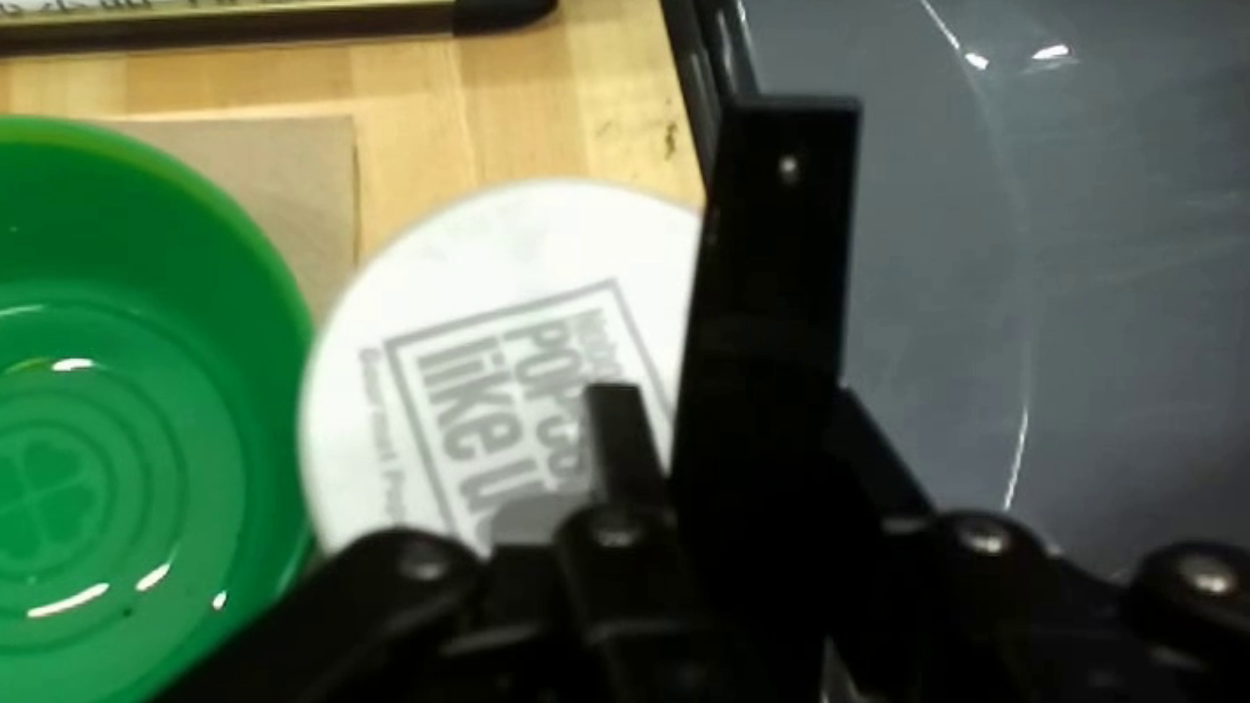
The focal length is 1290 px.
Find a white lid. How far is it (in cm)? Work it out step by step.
Pixel: (521, 301)
Edge pixels: (497, 506), (501, 188)
Span in pixels = √((501 − 497)² + (506 − 188)²) = 318 px
Physical span ≈ 4.9 cm
Distance from the camera = focal length × physical span ÷ span in pixels = 1290 × 4.9 ÷ 318 = 19.9 cm
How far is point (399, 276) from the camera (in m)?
0.19
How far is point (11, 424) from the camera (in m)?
0.26
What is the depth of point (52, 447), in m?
0.26
